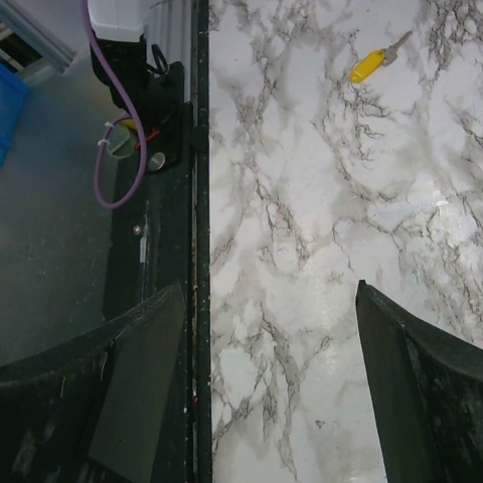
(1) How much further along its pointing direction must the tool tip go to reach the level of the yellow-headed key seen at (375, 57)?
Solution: about 38.1 centimeters
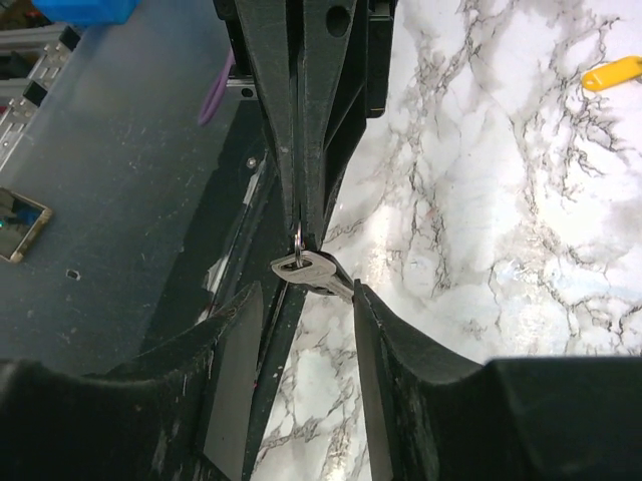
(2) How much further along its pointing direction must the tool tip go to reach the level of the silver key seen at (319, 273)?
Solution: about 1.3 centimeters
